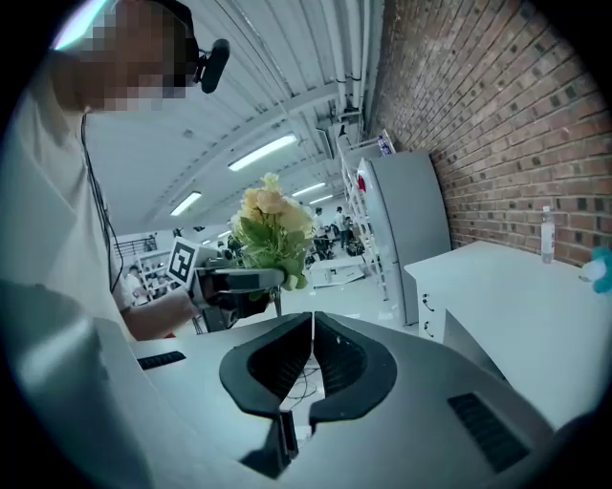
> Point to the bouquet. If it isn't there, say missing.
(273, 230)
